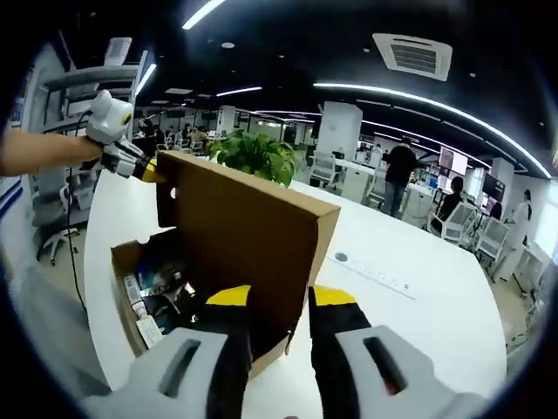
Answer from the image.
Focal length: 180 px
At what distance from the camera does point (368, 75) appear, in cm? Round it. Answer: 252
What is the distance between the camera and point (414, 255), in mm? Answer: 522
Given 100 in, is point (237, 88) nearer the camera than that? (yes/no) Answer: No
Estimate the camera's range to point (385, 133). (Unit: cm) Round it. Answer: 483
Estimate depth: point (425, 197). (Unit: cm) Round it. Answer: 220
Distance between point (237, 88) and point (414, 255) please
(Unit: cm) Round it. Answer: 588
